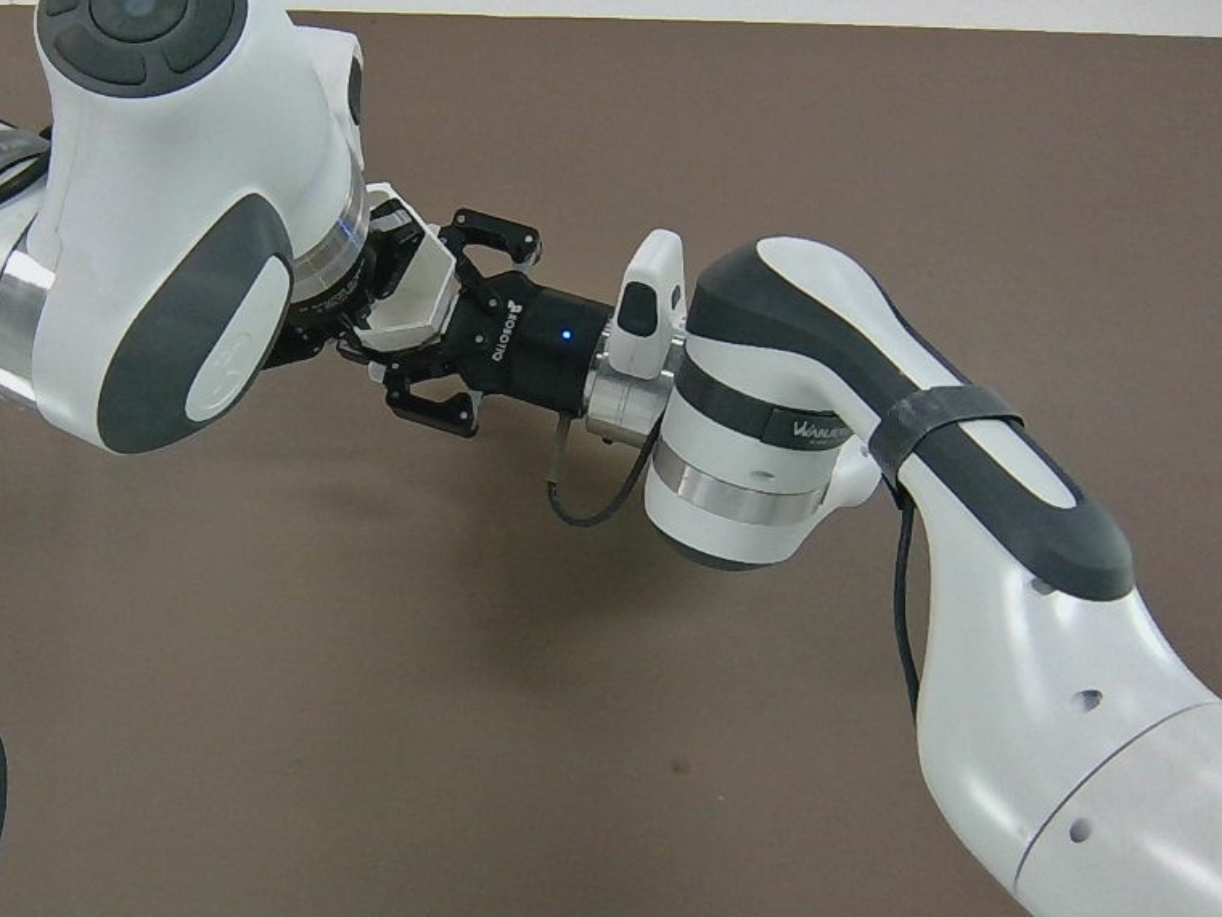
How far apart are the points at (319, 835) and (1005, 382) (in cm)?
64.0
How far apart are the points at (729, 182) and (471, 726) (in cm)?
47.8
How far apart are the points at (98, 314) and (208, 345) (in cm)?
3.8
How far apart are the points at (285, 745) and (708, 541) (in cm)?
40.5
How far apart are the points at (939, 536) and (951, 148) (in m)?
0.55
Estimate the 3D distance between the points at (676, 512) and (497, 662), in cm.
28.5
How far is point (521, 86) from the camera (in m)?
0.88
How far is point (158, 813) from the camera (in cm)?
83.7
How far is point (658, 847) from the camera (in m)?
0.84
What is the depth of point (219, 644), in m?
0.84
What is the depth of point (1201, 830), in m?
0.37
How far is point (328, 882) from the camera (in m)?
0.83
